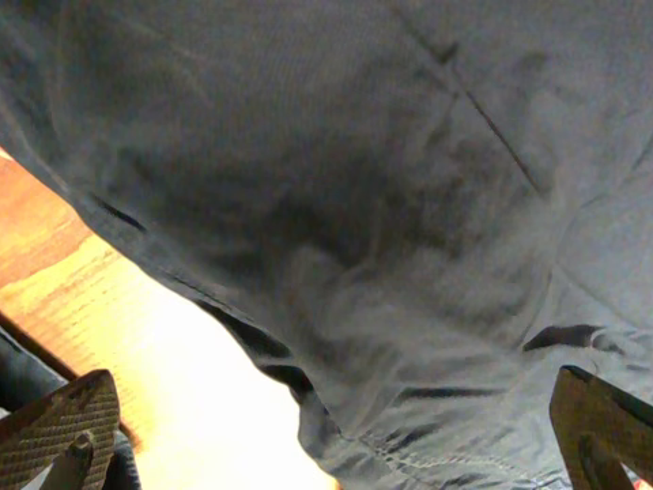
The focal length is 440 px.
sensor-to-point at <325, 343> distance: 159 mm
more remote of the point at <516, 108> and the point at <135, 418>: the point at <135, 418>
depth difference (the point at <490, 48> farther than the point at <641, 404>): 77 mm
the point at <301, 86> depth: 143 mm
depth at the point at <380, 336>: 166 mm
